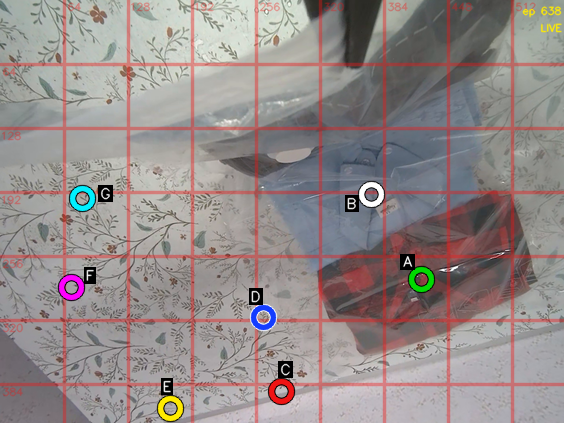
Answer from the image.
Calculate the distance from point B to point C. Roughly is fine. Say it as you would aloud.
Forty-two centimetres.
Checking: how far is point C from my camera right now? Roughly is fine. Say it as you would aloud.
Fifty-six centimetres.
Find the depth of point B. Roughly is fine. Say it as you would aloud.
Thirty-seven centimetres.
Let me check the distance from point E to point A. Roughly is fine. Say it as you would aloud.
Fifty-seven centimetres.
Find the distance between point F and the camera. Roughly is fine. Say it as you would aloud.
Fifty-four centimetres.
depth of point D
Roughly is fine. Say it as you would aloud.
Fifty centimetres.
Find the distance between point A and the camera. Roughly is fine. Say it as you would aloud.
Thirty-nine centimetres.
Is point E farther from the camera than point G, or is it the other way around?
Point E.
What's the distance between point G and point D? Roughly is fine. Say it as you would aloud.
Thirty-three centimetres.
